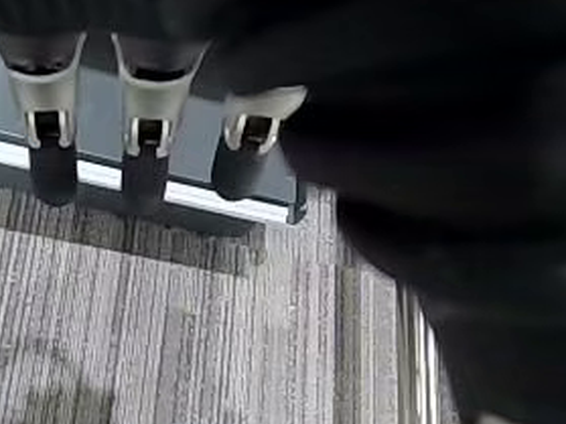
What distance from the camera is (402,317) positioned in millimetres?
706

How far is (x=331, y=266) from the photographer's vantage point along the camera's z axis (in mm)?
692

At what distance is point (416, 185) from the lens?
6.8 centimetres

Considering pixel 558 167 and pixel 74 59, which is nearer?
pixel 558 167

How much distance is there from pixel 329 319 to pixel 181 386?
0.174 m

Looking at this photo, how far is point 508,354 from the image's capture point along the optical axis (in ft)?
0.238

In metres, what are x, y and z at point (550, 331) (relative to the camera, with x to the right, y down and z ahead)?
(0.026, 0.012, 0.069)

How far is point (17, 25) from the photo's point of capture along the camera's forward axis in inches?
3.39

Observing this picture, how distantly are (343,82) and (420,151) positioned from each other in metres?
0.010

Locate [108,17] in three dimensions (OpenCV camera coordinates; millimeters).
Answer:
(-23, -26, 85)

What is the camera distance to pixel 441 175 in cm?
6.6

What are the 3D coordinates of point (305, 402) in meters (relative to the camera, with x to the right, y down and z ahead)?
(0.022, 0.189, 0.629)

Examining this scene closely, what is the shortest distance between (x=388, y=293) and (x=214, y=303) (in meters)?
0.195

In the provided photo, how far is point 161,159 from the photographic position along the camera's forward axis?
0.191 meters

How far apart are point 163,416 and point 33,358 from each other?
133 mm

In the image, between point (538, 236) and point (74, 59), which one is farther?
point (74, 59)

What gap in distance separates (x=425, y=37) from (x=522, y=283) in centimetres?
2.5

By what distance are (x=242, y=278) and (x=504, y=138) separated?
0.594 m

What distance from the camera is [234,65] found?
7.4 cm

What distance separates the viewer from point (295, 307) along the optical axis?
660mm
